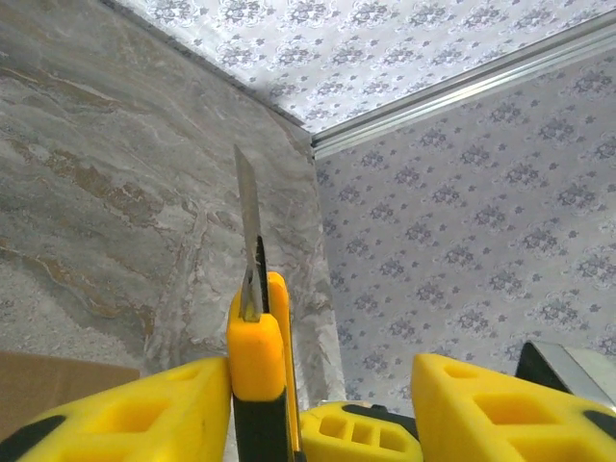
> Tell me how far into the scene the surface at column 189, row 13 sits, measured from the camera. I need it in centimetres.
47.9 centimetres
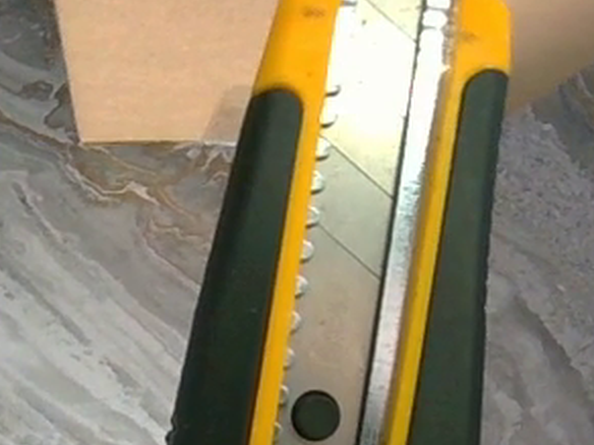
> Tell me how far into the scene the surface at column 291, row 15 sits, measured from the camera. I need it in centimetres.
8.9 centimetres
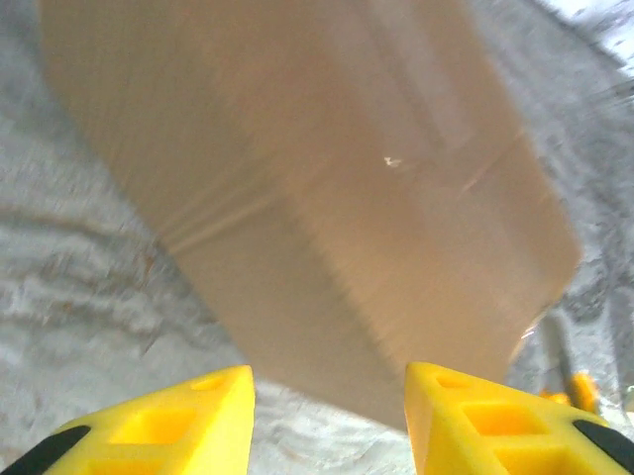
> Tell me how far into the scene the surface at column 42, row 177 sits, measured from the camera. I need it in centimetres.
22.1 centimetres
